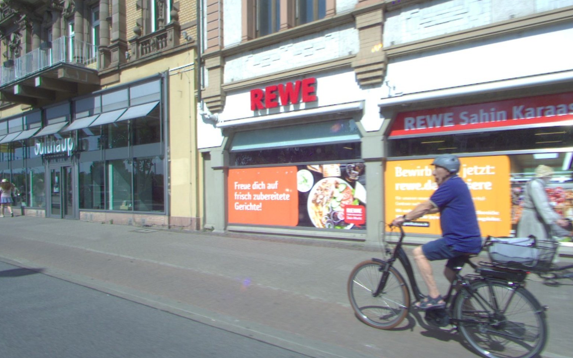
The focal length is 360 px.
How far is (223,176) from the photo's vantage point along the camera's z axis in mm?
10544

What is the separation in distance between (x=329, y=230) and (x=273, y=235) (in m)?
1.69

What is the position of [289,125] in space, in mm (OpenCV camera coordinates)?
(65, -1332, 9443)

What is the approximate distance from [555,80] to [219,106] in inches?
307

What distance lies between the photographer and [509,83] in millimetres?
6394

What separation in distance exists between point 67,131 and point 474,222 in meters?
15.2

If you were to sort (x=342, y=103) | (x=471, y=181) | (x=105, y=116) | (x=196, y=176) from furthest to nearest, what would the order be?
(x=105, y=116)
(x=196, y=176)
(x=342, y=103)
(x=471, y=181)

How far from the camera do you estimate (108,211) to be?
13.5m

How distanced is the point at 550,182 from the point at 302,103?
5424 mm

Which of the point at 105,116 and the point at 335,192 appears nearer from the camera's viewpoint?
the point at 335,192

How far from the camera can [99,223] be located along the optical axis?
13.3 meters

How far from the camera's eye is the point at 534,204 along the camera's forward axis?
17.4 feet

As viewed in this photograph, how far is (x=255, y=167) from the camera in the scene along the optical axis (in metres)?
10.1

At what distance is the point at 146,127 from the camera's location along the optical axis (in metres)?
14.9

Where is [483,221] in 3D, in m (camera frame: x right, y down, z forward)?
(1.69, 0.35, 3.10)

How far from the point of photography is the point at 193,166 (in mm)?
11189

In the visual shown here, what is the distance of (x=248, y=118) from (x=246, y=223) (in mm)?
2812

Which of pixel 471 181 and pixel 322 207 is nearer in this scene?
pixel 471 181

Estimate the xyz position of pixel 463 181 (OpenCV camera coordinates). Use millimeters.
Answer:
(1547, 23, 3179)

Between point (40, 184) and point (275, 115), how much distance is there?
14.7 meters

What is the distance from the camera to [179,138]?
1154 cm

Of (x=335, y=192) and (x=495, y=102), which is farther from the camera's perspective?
(x=335, y=192)

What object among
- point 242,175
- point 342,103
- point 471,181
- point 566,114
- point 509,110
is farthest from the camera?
point 242,175
